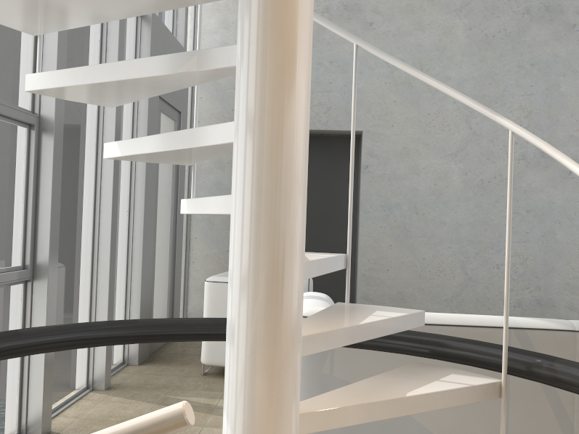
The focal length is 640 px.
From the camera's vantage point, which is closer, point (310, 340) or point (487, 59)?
point (310, 340)

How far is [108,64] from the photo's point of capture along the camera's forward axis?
6.50ft

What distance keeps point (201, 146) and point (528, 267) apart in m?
5.48

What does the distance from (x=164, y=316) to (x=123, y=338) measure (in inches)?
126

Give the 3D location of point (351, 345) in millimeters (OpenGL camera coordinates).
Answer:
(260, -537, -2701)

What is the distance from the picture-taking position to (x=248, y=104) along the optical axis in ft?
5.33

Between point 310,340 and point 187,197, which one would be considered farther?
point 187,197

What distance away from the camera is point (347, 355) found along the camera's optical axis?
3018 mm

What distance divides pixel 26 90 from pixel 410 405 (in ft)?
5.39

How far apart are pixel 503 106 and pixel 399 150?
1141 millimetres

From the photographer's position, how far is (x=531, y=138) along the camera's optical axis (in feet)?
7.13

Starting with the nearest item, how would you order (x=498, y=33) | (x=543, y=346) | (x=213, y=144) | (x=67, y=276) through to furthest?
(x=213, y=144) → (x=543, y=346) → (x=67, y=276) → (x=498, y=33)

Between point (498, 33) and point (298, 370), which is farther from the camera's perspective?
point (498, 33)

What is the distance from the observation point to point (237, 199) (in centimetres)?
164

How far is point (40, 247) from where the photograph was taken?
126 inches

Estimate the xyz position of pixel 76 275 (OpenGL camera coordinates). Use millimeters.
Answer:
(-1284, -353, -3850)

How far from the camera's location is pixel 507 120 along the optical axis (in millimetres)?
2267

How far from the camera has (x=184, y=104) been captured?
6054mm

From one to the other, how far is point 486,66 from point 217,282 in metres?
3.88

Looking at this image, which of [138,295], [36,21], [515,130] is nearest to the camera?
[36,21]

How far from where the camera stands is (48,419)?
10.7 feet

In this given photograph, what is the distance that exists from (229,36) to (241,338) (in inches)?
224

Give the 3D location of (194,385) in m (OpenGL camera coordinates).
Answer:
(-0.64, -1.13, -4.32)
